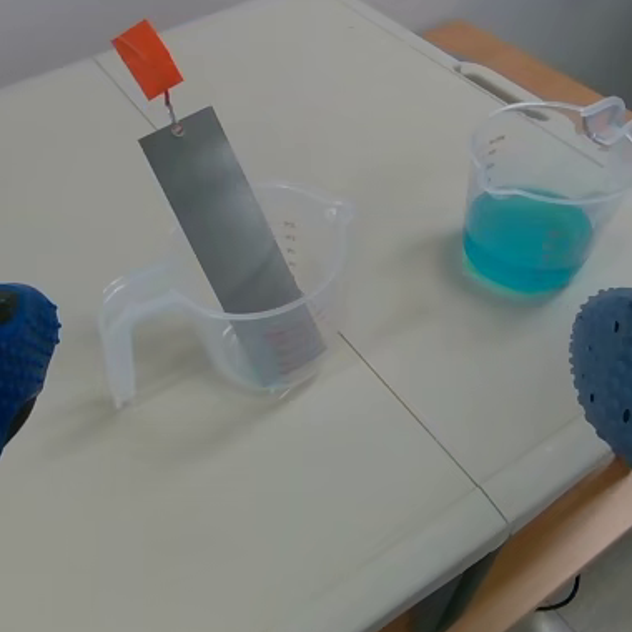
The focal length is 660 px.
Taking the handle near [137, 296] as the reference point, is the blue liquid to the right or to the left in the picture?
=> right
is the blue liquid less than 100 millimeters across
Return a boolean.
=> True
